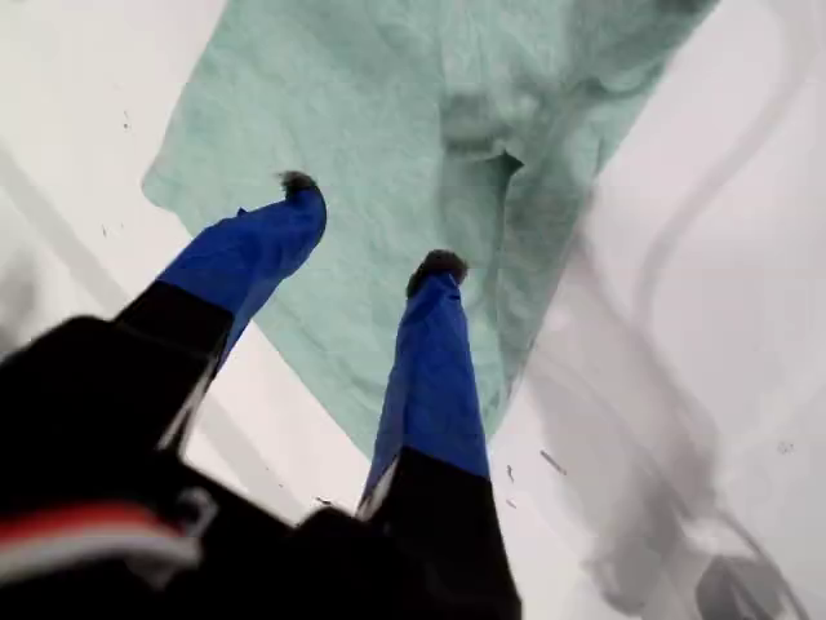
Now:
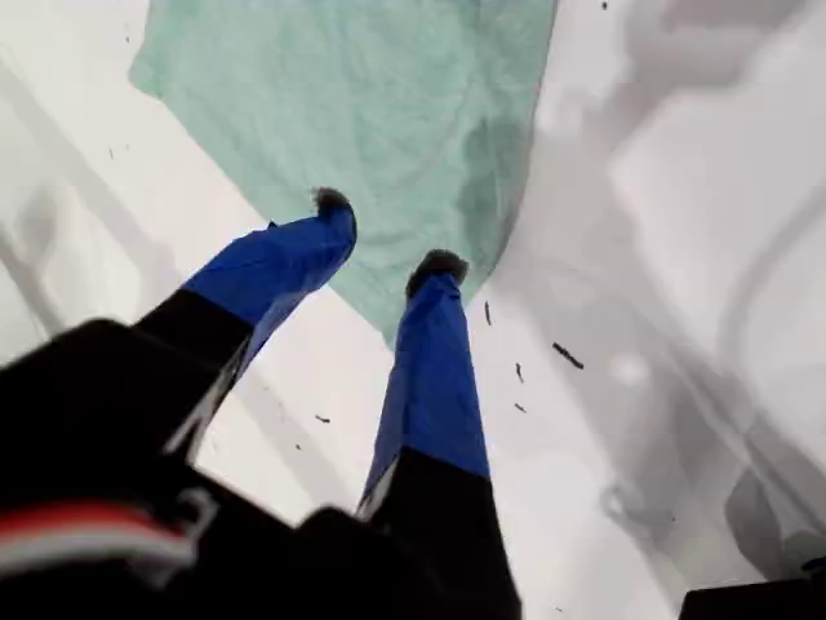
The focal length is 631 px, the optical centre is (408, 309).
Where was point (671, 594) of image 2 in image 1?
out of view
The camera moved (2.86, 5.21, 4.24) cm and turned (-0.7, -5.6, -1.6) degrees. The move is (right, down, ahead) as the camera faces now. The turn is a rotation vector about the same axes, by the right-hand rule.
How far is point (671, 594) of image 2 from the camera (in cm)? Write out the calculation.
Match in image 1: out of view, so can't triangulate
Estimated depth: about 27.2 cm
